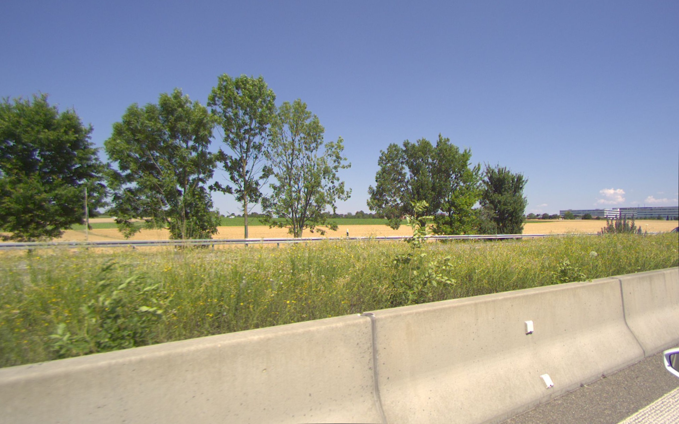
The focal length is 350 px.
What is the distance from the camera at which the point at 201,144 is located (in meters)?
22.9

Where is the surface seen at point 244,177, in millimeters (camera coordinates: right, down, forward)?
(-6751, -2450, 24221)

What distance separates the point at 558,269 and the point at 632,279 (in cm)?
117

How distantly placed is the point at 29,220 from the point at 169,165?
23.7ft

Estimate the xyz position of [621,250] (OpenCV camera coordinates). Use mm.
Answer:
(4759, 591, 5934)

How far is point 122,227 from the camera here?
20487mm

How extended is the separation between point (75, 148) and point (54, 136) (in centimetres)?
101

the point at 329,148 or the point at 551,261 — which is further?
the point at 329,148

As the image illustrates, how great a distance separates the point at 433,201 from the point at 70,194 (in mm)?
27364

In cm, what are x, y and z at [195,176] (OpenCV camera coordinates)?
(-1084, -269, 2564)

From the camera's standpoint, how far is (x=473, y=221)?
1398 inches

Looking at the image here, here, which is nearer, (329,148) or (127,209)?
(127,209)

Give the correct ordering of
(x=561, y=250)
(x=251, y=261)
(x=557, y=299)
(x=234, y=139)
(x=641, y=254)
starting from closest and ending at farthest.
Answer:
(x=251, y=261), (x=557, y=299), (x=641, y=254), (x=561, y=250), (x=234, y=139)

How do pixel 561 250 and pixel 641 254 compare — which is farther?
pixel 561 250

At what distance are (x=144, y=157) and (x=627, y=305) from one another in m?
25.2

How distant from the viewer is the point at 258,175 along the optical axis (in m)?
26.2

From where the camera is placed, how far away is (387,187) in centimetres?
3126

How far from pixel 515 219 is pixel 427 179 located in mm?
14210

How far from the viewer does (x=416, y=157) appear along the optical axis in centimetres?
3197

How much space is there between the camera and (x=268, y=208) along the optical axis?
25.3 metres

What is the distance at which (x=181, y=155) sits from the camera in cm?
2168

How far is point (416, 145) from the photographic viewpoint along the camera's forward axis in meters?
31.9

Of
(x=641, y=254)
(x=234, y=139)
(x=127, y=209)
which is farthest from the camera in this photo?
(x=234, y=139)
